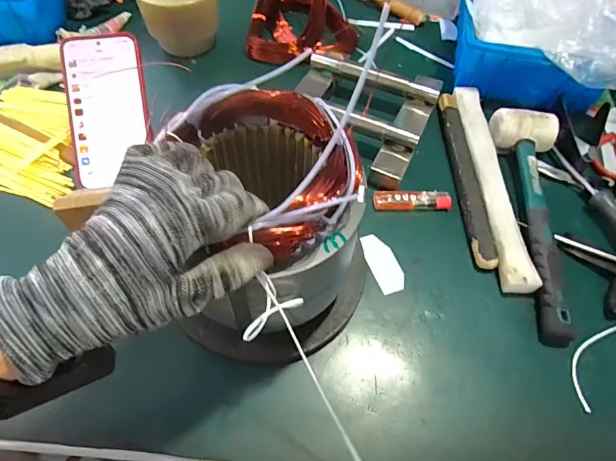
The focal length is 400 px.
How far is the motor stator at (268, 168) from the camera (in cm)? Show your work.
Opposite edges: (268, 89), (268, 364)
Physical size ≈ 21.8 cm
Size in pixels = 364 - 89 = 275 px
Depth = focal length * physical size / size in pixels = 400 * 21.8 / 275 = 31.7 cm
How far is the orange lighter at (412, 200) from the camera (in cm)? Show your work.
Opposite edges: (372, 200), (452, 200)
Physical size ≈ 9.1 cm
Size in pixels = 452 - 372 = 80 px
Depth = focal length * physical size / size in pixels = 400 * 9.1 / 80 = 45.5 cm
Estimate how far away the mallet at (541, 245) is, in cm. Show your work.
Opposite edges: (526, 109), (544, 345)
Physical size ≈ 25.3 cm
Size in pixels = sqrt((544 - 526)^2 + (345 - 109)^2) = 237 px
Depth = focal length * physical size / size in pixels = 400 * 25.3 / 237 = 42.7 cm
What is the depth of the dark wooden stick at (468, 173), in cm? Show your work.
Opposite edges: (442, 94), (488, 270)
Physical size ≈ 21.8 cm
Size in pixels = sqrt((488 - 442)^2 + (270 - 94)^2) = 182 px
Depth = focal length * physical size / size in pixels = 400 * 21.8 / 182 = 47.9 cm
